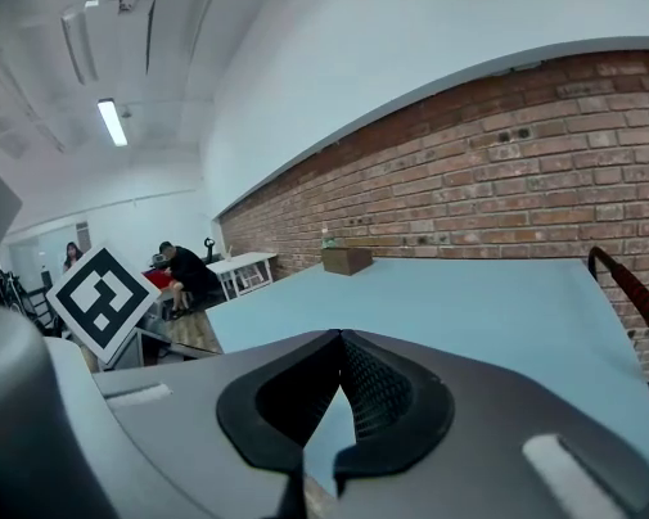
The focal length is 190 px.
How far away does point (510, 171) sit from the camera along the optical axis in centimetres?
44.2

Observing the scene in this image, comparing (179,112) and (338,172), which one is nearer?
(338,172)

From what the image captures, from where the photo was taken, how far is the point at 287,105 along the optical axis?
0.99 meters

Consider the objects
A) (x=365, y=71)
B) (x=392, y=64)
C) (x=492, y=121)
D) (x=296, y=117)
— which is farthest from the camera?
(x=296, y=117)

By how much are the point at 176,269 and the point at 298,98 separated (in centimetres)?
301.2

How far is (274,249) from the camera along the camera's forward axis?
6.497 feet

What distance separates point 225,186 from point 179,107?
164.1 cm

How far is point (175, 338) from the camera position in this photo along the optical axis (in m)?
2.08

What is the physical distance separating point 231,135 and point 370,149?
1763 mm

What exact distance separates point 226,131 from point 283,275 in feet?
5.92

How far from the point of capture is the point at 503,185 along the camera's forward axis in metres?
0.48

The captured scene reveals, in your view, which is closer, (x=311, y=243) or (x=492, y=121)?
(x=492, y=121)

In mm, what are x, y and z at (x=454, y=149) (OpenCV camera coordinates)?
(482, -404, 562)

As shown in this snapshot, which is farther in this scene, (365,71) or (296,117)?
(296,117)

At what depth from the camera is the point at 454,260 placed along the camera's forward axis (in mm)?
695

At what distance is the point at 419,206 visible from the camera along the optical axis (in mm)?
747

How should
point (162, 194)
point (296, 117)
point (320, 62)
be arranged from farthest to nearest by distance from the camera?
point (162, 194), point (296, 117), point (320, 62)

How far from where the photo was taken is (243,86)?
1.35 m

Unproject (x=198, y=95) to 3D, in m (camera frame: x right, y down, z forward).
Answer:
(-1.884, -2.281, 1.979)

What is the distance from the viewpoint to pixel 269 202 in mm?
1778

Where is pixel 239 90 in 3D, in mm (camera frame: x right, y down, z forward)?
(-876, -1623, 1429)

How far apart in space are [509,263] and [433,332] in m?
0.44

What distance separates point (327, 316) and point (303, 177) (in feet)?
3.42
